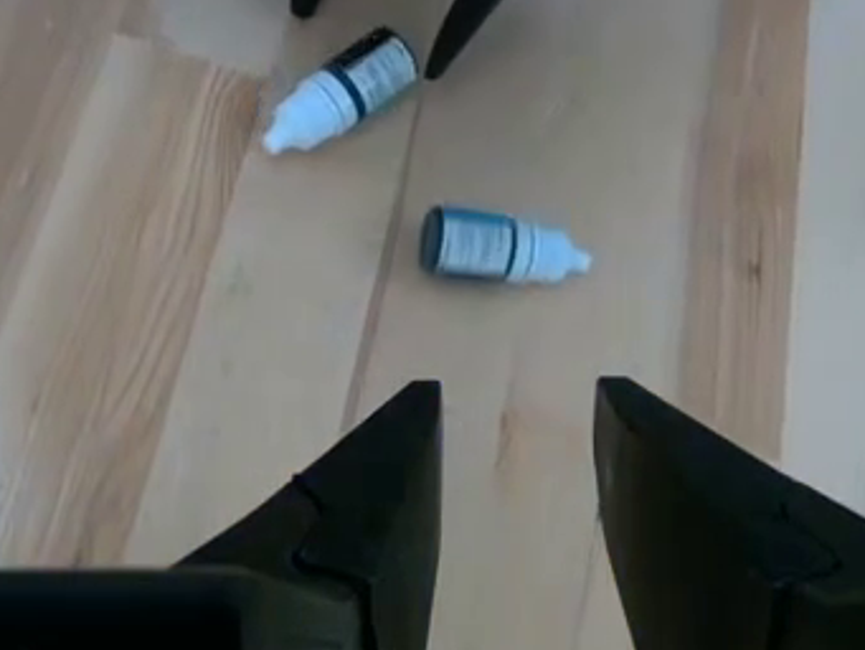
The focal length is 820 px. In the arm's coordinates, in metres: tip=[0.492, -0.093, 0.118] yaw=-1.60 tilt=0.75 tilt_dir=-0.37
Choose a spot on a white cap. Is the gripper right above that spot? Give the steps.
White cap: at (318, 115)
Where the gripper would land: (360, 496)
Gap right in the image ≈ -0.019 m
Gap up in the image ≈ 0.100 m
Image right, in the arm's axes = (cos(yaw), sin(yaw)) = (cos(-1.60), sin(-1.60)) = (-0.029, -1.000)
Image up, in the arm's axes = (-sin(yaw), cos(yaw)) = (1.000, -0.029)
Move = gap right × image right + gap up × image up = -0.019 × (-0.029, -1.000) + 0.100 × (1.000, -0.029) = (0.101, 0.016) m
Target = tip + move = (0.492, -0.093) + (0.101, 0.016) = (0.593, -0.077) m
Distance to move = √(0.101² + 0.016²) = 0.102 m
Lined up (within 0.02 m)? 0.102 ≥ 0.02, so no
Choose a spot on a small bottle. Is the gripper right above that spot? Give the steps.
Small bottle: at (369, 74)
Where the gripper would land: (360, 496)
Gap right in the image ≈ -0.005 m
Gap up in the image ≈ 0.114 m
Image right, in the arm's axes = (cos(yaw), sin(yaw)) = (cos(-1.60), sin(-1.60)) = (-0.029, -1.000)
Image up, in the arm's axes = (-sin(yaw), cos(yaw)) = (1.000, -0.029)
Move = gap right × image right + gap up × image up = -0.005 × (-0.029, -1.000) + 0.114 × (1.000, -0.029) = (0.114, 0.002) m
Target = tip + move = (0.492, -0.093) + (0.114, 0.002) = (0.606, -0.091) m
Distance to move = √(0.114² + 0.002²) = 0.114 m
Lined up (within 0.02 m)? 0.114 ≥ 0.02, so no
